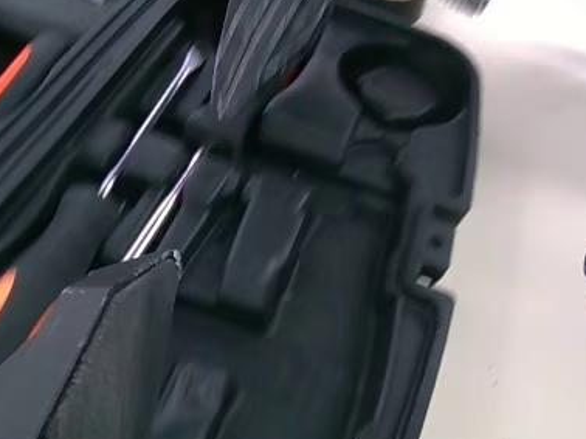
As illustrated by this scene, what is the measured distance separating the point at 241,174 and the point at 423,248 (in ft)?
0.222

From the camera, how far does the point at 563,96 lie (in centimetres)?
30.9

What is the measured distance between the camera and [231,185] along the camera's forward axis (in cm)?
21.1

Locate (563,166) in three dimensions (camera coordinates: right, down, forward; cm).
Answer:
(12.4, -2.4, 27.4)

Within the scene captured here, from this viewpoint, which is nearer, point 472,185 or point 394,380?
point 394,380

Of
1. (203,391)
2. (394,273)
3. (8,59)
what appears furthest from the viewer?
(8,59)

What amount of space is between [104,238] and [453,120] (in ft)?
0.465

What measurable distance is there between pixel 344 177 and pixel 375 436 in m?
0.105

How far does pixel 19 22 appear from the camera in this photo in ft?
0.820

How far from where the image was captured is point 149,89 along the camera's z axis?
0.242 m

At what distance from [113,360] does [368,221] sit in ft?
0.531

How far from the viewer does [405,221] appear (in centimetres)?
21.0

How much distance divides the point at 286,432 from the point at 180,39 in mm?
169

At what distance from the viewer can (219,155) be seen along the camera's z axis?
220 mm

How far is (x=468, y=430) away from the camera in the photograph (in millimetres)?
188

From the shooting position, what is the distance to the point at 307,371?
0.614 feet

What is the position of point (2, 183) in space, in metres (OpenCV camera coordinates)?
(-0.088, -0.011, 0.193)

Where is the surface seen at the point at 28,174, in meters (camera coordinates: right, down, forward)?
(-0.082, -0.014, 0.197)

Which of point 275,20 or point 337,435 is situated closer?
point 337,435

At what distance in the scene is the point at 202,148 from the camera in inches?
8.69

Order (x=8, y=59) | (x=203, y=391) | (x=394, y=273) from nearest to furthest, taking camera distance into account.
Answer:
(x=203, y=391)
(x=394, y=273)
(x=8, y=59)

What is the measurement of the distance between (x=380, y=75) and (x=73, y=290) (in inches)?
8.44

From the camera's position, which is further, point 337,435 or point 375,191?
point 375,191
